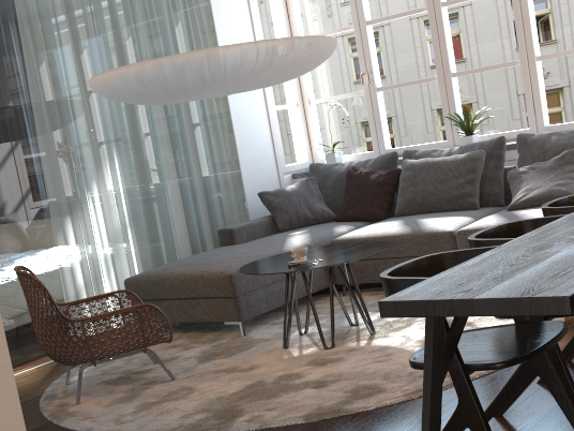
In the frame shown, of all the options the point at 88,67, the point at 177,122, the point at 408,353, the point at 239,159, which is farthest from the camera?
the point at 239,159

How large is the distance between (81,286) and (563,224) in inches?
146

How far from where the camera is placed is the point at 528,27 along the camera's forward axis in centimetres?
684

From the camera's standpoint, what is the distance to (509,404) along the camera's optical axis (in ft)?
11.2

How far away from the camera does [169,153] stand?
6907 mm

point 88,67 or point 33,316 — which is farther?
point 88,67

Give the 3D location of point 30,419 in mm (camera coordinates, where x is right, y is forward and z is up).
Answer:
(-1257, 4619, -1001)

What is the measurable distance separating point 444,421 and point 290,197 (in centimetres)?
382

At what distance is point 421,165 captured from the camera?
670 cm

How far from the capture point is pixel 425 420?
2589mm

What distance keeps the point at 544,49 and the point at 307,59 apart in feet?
196

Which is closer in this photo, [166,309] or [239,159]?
[166,309]

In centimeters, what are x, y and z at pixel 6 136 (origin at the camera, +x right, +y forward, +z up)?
(-171, 585, 48)

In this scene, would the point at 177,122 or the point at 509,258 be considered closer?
the point at 509,258

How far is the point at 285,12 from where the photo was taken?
26.5 feet

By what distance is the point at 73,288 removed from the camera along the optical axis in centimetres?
613

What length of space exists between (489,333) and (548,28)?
6177 centimetres

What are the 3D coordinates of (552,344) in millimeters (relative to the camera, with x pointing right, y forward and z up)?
(800, 2828, -389)

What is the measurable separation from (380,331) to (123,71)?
6.41ft

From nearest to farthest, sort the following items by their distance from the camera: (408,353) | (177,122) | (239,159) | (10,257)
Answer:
(408,353) < (10,257) < (177,122) < (239,159)

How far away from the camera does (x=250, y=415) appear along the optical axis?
4.01m

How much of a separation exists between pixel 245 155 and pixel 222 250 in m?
1.24

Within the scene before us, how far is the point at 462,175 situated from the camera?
6.45 m
